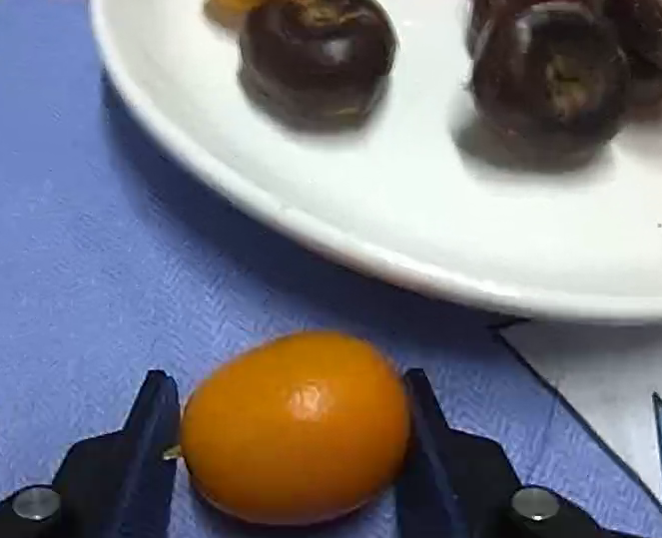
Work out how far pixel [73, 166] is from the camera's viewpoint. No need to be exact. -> 6 inches
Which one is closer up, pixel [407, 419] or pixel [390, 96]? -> Pixel [407, 419]
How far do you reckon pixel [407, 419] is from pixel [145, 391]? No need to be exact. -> 2 inches
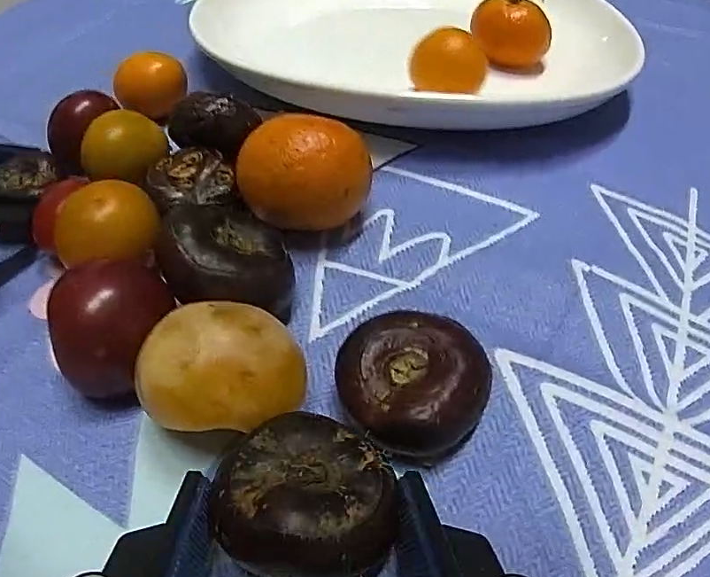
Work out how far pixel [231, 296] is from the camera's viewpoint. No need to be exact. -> 6 inches
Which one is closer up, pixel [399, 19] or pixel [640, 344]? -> Pixel [640, 344]
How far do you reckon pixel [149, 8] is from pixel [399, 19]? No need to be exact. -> 9 inches
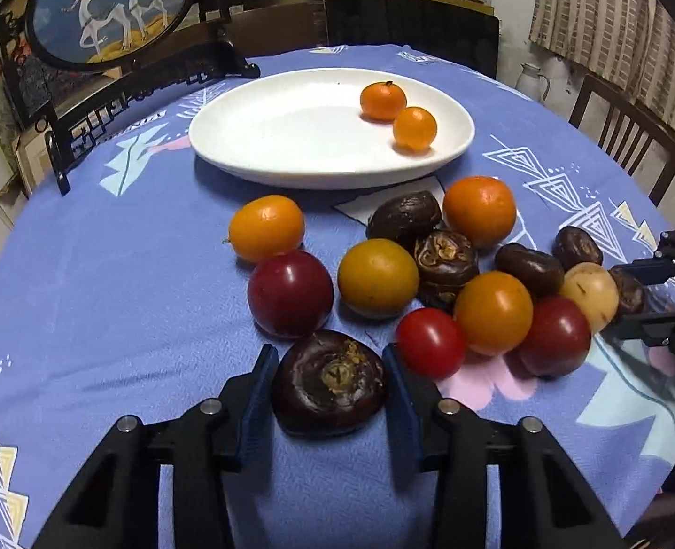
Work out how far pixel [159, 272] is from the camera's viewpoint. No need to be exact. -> 6 inches
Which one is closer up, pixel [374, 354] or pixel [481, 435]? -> Pixel [481, 435]
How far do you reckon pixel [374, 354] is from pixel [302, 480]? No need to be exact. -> 2 inches
